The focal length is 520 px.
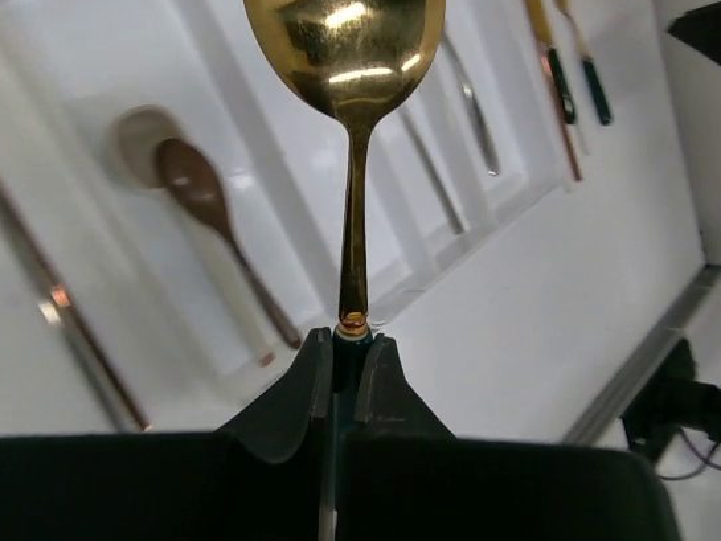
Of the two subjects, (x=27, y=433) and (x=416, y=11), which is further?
(x=27, y=433)

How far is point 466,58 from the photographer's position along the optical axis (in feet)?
1.540

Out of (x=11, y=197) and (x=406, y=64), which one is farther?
(x=11, y=197)

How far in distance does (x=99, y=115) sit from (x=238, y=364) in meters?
0.171

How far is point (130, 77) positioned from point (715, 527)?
987 millimetres

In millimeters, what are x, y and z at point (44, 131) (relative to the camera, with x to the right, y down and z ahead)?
(-171, -75, 285)

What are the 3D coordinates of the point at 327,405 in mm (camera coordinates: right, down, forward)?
(-6, 24, 93)

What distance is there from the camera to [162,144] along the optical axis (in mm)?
293

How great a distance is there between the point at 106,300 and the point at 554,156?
0.398 meters

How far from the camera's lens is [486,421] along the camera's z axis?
1.610 ft

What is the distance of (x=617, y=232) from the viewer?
0.626 metres

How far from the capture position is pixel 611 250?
61.8 cm

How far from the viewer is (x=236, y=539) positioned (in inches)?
1.68

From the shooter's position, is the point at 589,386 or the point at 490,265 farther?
the point at 589,386

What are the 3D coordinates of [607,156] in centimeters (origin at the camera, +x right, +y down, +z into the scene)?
(29.4, -13.5, 61.2)

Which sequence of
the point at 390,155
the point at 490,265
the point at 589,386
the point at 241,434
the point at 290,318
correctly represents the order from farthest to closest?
the point at 589,386 > the point at 490,265 > the point at 390,155 > the point at 290,318 > the point at 241,434

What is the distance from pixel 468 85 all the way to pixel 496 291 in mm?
192

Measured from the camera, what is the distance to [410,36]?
0.114 m

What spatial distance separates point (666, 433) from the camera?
2.230ft

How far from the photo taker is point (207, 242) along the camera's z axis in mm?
334

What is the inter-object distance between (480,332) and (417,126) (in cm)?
19.7

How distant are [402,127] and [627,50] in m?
0.397

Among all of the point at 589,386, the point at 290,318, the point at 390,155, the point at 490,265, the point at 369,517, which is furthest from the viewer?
the point at 589,386
